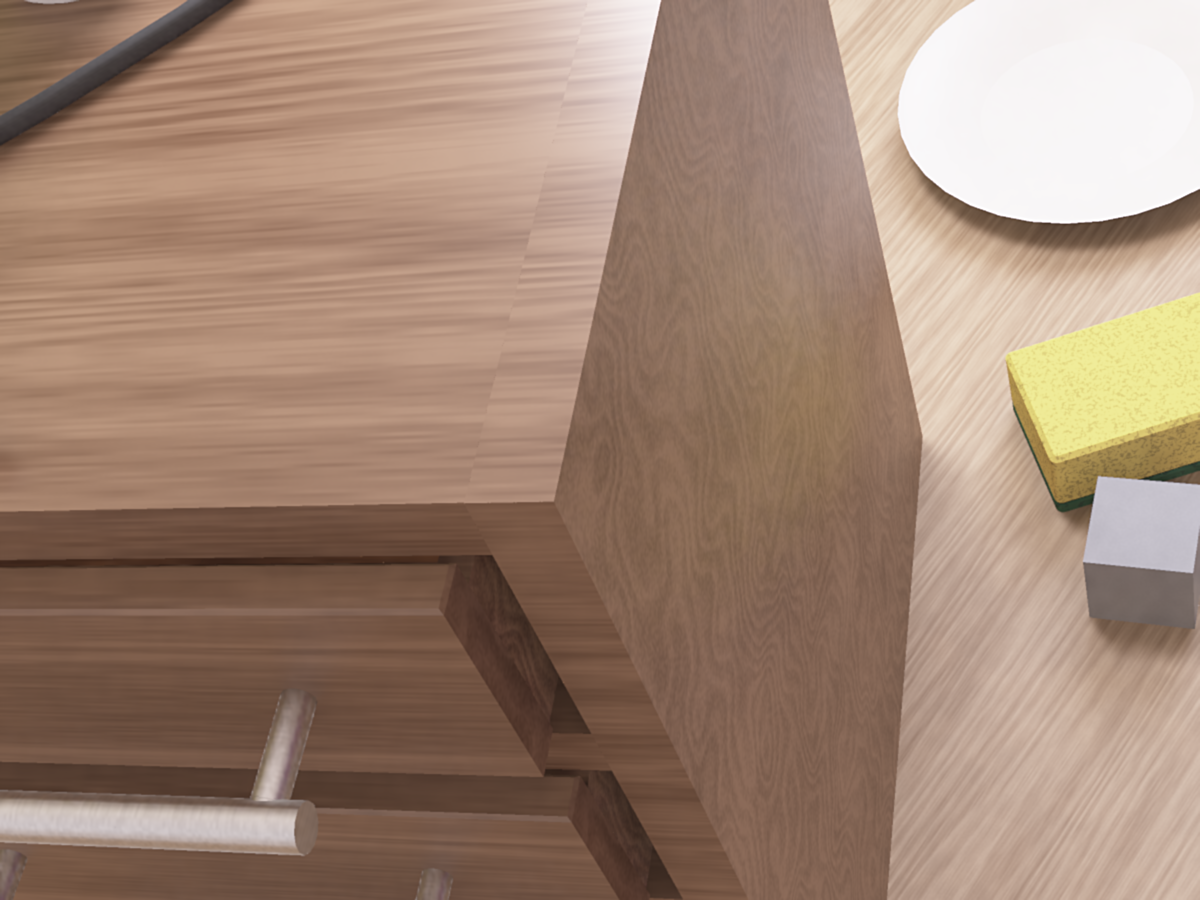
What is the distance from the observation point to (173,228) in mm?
421

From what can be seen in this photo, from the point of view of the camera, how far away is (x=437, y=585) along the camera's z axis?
36.6 cm

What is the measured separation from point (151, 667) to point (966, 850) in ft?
1.255

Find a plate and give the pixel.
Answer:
(1059, 106)

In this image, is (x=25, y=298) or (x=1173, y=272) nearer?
(x=25, y=298)

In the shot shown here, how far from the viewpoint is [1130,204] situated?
83.2 cm

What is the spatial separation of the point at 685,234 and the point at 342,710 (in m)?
0.136

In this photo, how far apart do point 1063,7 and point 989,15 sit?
3.6 cm

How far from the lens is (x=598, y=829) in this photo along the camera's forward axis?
1.477 feet

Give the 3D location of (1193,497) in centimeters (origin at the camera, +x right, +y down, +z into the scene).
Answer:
(22.4, 1.8, 70.7)

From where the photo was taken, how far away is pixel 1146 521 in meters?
0.706

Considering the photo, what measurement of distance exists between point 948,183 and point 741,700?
17.67 inches

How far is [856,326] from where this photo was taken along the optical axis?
656 millimetres

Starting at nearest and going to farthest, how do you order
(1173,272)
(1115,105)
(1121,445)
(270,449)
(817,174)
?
(270,449) → (817,174) → (1121,445) → (1173,272) → (1115,105)

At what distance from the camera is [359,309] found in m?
0.389

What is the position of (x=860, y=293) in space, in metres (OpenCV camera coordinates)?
(0.093, -0.056, 0.666)

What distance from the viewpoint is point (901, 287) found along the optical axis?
0.861 m

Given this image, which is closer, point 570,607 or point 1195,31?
point 570,607
